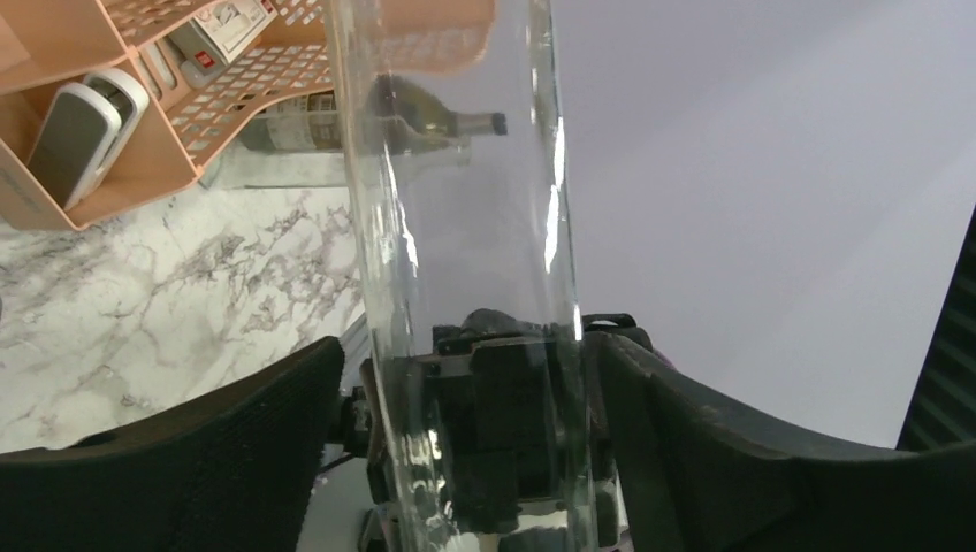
For alignment with the peach organizer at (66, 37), would you move the gripper left or right?
Answer:
left
How far ahead along the tool axis is the peach organizer from the TCP in millimetres? No need to be exact. Just the number.
Answer:
204
